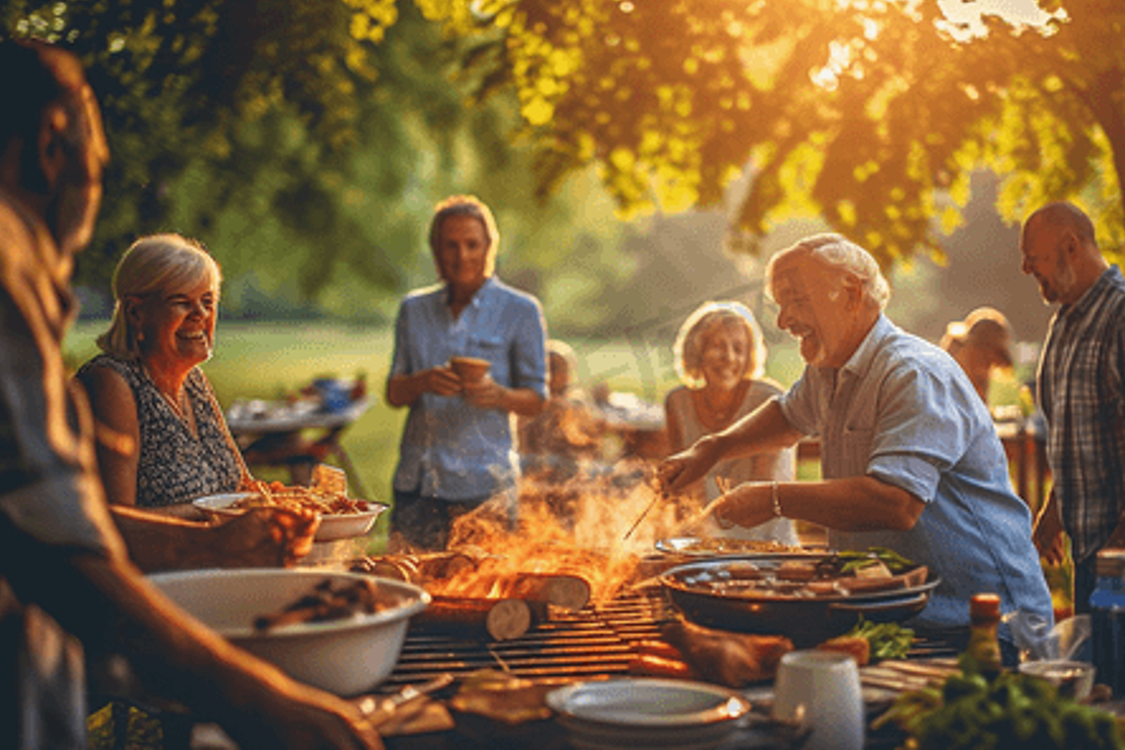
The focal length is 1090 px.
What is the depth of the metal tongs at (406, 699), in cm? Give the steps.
Edges: (357, 706), (455, 678)
Actual size ≈ 19.1 cm
Apparent size = sqrt((455 - 357)^2 + (706 - 678)^2) = 102 px
Distance from the camera = focal length * actual size / apparent size = 1090 * 19.1 / 102 = 204.1 cm
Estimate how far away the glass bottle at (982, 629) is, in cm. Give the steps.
Edges: (984, 592), (984, 674)
Actual size ≈ 16.0 cm
Apparent size = 674 - 592 = 82 px
Distance from the camera = focal length * actual size / apparent size = 1090 * 16.0 / 82 = 212.7 cm
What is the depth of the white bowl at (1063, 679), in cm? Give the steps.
Edges: (1019, 665), (1092, 689)
Actual size ≈ 14.7 cm
Apparent size = sqrt((1092 - 1019)^2 + (689 - 665)^2) = 77 px
Distance from the camera = focal length * actual size / apparent size = 1090 * 14.7 / 77 = 208.1 cm
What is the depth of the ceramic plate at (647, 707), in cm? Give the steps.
Edges: (548, 704), (747, 704)
Actual size ≈ 35.2 cm
Apparent size = 747 - 548 = 199 px
Distance from the camera = focal length * actual size / apparent size = 1090 * 35.2 / 199 = 192.8 cm
